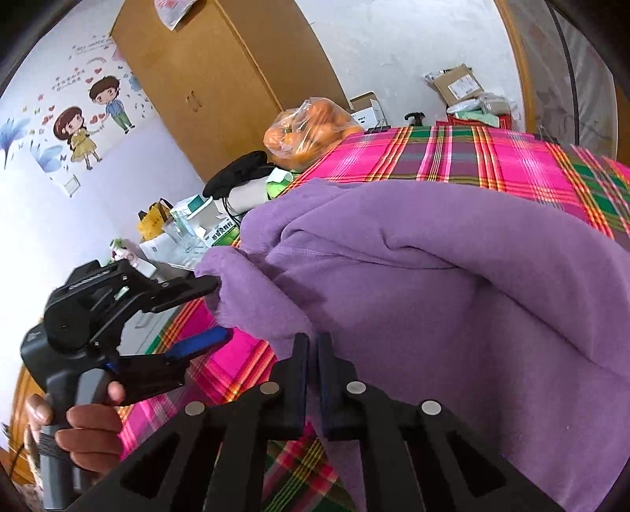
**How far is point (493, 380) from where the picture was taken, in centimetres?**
9.0cm.

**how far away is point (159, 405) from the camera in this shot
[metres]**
0.182m.

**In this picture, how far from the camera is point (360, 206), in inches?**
6.4in.

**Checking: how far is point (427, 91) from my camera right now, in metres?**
0.826m.

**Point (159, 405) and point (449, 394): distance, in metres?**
0.249m.

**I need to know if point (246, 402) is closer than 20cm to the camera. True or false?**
True.

